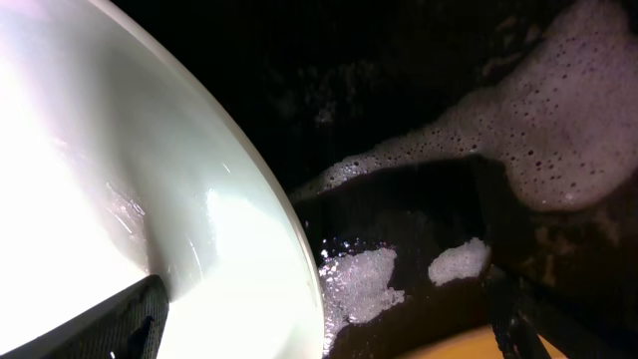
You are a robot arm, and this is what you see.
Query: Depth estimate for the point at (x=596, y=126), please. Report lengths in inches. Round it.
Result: approx. 3 in
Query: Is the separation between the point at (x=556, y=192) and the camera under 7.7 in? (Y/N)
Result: Y
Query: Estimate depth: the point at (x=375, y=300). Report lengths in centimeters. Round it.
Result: approx. 11 cm
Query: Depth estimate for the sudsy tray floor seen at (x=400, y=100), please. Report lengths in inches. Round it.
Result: approx. 3 in
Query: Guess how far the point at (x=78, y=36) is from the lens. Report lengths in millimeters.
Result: approx. 66 mm
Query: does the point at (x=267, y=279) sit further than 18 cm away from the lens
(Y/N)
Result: N
